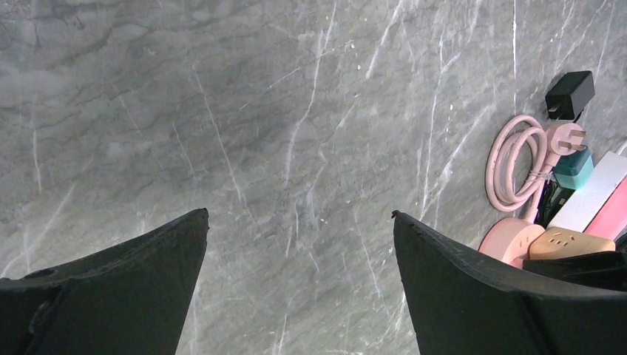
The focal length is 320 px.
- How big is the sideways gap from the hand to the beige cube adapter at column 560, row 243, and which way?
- 26.3 cm to the right
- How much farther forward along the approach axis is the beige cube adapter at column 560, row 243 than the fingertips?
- about 7.7 cm
